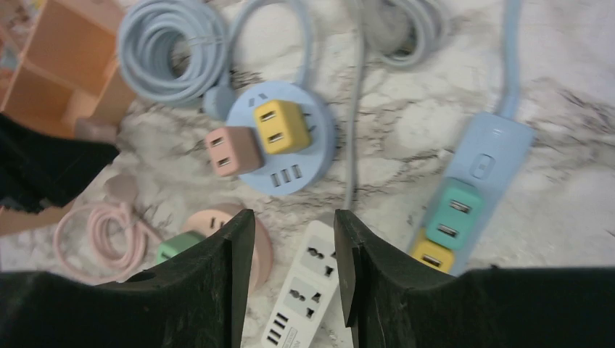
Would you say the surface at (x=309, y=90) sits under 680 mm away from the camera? yes
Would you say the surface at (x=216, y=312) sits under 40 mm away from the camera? no
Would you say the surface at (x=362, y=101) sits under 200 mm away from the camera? no
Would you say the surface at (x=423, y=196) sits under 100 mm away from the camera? no
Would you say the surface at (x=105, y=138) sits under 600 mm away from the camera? yes
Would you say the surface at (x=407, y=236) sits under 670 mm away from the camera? yes
